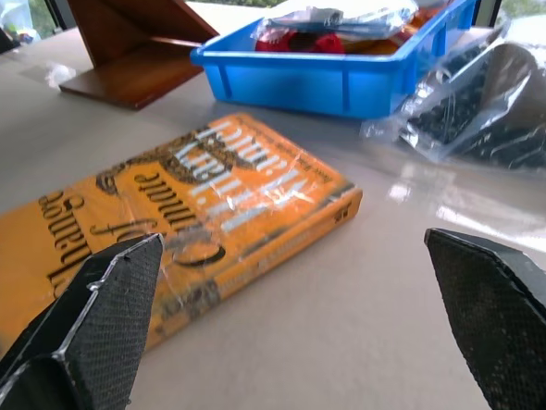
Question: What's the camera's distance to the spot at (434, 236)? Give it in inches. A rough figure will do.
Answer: 4 inches

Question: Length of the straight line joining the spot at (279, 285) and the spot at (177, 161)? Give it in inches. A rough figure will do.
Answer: 5 inches

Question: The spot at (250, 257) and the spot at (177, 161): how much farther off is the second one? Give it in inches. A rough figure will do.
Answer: 3 inches

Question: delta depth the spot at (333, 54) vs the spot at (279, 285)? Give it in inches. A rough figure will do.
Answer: 6 inches

